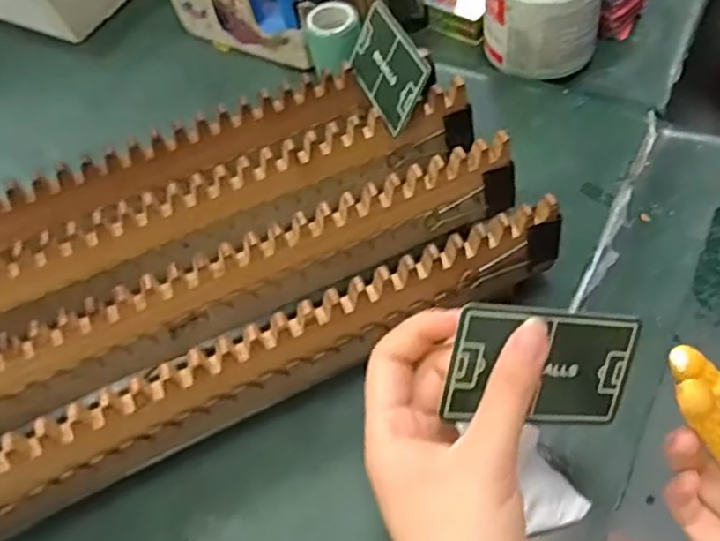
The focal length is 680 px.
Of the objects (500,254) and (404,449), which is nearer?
(404,449)

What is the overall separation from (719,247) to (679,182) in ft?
3.09

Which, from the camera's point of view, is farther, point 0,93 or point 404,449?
point 0,93

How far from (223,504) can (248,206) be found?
167 mm

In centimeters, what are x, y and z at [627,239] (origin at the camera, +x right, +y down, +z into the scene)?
(18.3, -2.1, 43.8)

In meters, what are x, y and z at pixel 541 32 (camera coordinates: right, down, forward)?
(0.143, -0.187, 0.504)

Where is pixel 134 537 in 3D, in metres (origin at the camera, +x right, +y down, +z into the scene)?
(-0.113, 0.138, 0.390)

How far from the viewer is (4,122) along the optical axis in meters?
0.58

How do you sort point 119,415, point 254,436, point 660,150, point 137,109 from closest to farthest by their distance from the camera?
point 119,415
point 254,436
point 660,150
point 137,109

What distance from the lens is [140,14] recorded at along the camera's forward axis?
0.64 meters

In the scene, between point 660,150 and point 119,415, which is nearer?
point 119,415

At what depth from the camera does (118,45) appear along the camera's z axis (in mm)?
611

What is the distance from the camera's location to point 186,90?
58.2 centimetres

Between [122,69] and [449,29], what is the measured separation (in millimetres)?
281

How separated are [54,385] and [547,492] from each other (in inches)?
10.49

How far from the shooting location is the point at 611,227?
43.9cm

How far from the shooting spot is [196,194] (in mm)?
414

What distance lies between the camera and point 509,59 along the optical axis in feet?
1.77

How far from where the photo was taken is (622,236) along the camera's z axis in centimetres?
43.9

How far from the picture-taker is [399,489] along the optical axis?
0.27 metres

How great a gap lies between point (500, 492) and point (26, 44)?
591mm

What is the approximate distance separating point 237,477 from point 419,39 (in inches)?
16.65

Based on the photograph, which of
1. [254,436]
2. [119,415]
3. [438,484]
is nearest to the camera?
[438,484]
